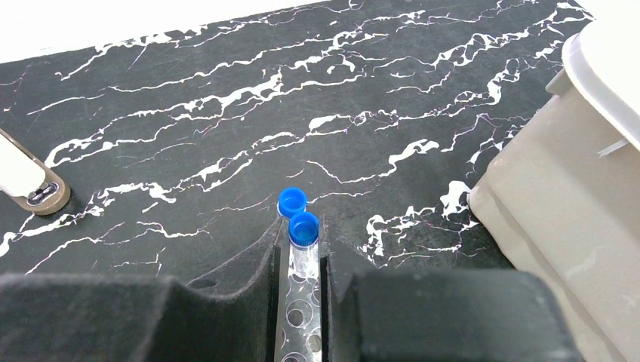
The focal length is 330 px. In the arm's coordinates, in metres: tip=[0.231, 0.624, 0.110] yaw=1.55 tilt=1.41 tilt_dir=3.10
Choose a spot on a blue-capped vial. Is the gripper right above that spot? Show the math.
Blue-capped vial: pixel (292, 199)
Where the gripper would land: (303, 223)
Gap right in the picture ≈ -0.005 m
Gap up in the picture ≈ 0.008 m
Picture right, in the arm's axes = (cos(yaw), sin(yaw)) = (cos(1.55), sin(1.55)) = (0.021, 1.000)
Picture up, in the arm's axes = (-sin(yaw), cos(yaw)) = (-1.000, 0.021)
Move = gap right * picture right + gap up * picture up = -0.005 * (0.021, 1.000) + 0.008 * (-1.000, 0.021) = (-0.008, -0.005) m
Target = tip + move = (0.231, 0.624) + (-0.008, -0.005) = (0.223, 0.619) m
Distance to move = sqrt((-0.008)^2 + (-0.005)^2) = 0.009 m
Lined up (within 0.02 m)? 0.009 < 0.02, so yes
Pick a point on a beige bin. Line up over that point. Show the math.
Beige bin: pixel (554, 197)
Where the gripper would land: (303, 223)
Gap right in the picture ≈ 0.139 m
Gap up in the picture ≈ 0.023 m
Picture right, in the arm's axes = (cos(yaw), sin(yaw)) = (cos(1.55), sin(1.55)) = (0.021, 1.000)
Picture up, in the arm's axes = (-sin(yaw), cos(yaw)) = (-1.000, 0.021)
Move = gap right * picture right + gap up * picture up = 0.139 * (0.021, 1.000) + 0.023 * (-1.000, 0.021) = (-0.020, 0.139) m
Target = tip + move = (0.231, 0.624) + (-0.020, 0.139) = (0.211, 0.763) m
Distance to move = sqrt((-0.020)^2 + 0.139^2) = 0.140 m
Already lined up (within 0.02 m)? 0.140 >= 0.02, so no
